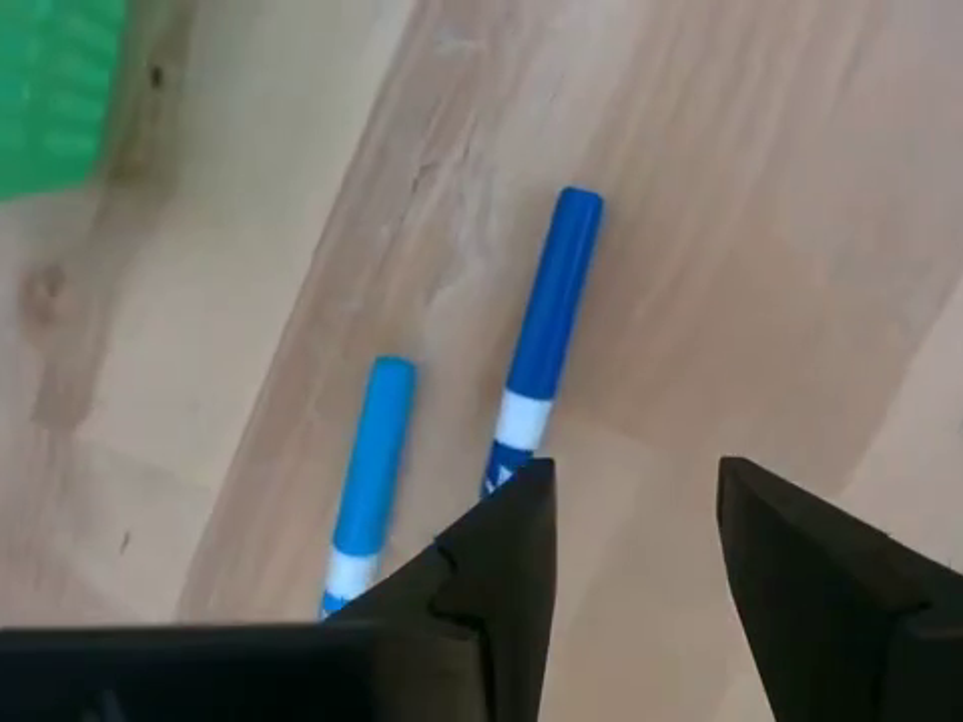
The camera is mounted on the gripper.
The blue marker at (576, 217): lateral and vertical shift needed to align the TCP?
0.9 cm to the left and 3.8 cm up

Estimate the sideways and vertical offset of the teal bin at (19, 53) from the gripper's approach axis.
10.1 cm to the left and 6.8 cm up

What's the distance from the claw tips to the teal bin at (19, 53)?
12.3 cm

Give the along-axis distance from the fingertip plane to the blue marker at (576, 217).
4.8 cm

